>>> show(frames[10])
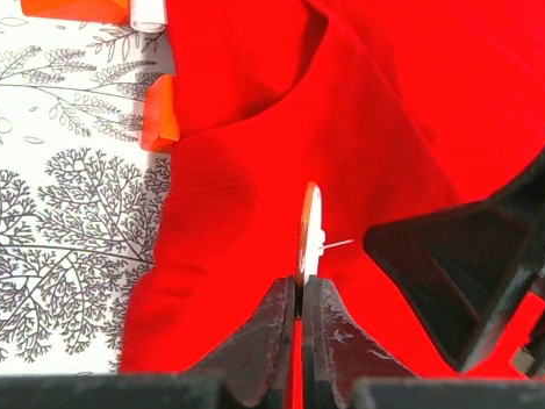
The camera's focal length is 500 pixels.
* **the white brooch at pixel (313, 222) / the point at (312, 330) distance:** 4.6 centimetres.
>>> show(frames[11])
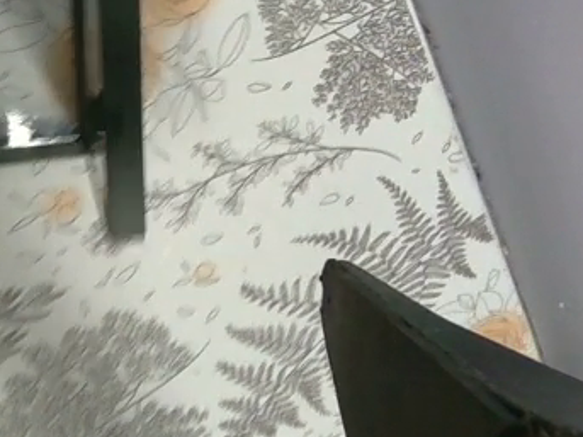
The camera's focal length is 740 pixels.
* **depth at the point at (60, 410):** 29.3 centimetres.
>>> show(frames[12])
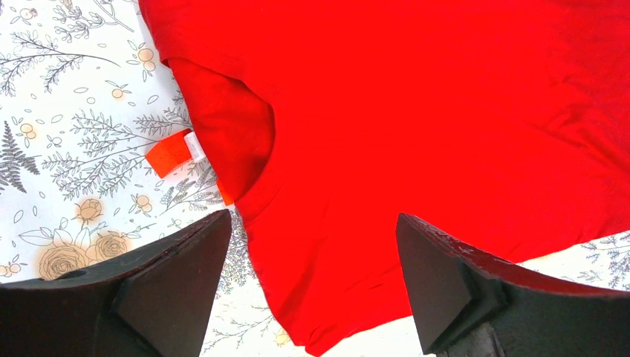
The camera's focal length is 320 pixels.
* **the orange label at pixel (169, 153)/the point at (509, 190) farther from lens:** The point at (509, 190).
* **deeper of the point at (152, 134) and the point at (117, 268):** The point at (152, 134).
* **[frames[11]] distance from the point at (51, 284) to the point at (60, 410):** 5.9 centimetres.
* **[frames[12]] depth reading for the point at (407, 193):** 33.6 centimetres.
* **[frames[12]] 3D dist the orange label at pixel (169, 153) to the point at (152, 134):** 3.0 centimetres.
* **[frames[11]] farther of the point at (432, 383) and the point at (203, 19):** The point at (203, 19).
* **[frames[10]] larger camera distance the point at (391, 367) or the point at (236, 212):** The point at (236, 212).
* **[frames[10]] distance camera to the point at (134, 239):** 20.8 centimetres.
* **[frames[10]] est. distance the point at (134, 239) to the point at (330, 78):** 11.5 centimetres.
